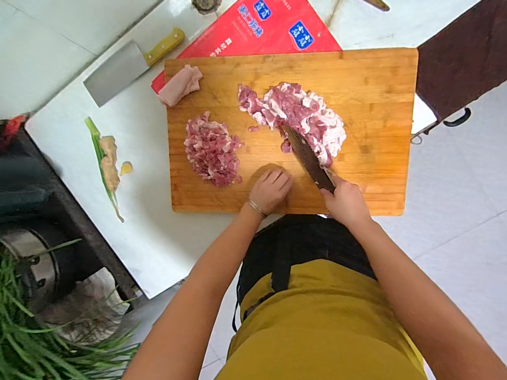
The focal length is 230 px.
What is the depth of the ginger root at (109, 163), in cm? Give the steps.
Edges: (107, 136), (112, 191)
Real size ≈ 14.4 cm
Apparent size = sqrt((112 - 107)^2 + (191 - 136)^2) = 55 px
Depth = focal length * real size / apparent size = 230 * 14.4 / 55 = 60.2 cm
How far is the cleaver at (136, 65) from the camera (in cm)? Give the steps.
Edges: (92, 98), (180, 28)
Real size ≈ 27.5 cm
Apparent size = sqrt((180 - 92)^2 + (98 - 28)^2) = 112 px
Depth = focal length * real size / apparent size = 230 * 27.5 / 112 = 56.5 cm
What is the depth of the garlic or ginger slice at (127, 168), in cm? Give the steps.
Edges: (126, 161), (126, 174)
Real size ≈ 3.5 cm
Apparent size = 174 - 161 = 13 px
Depth = focal length * real size / apparent size = 230 * 3.5 / 13 = 61.9 cm
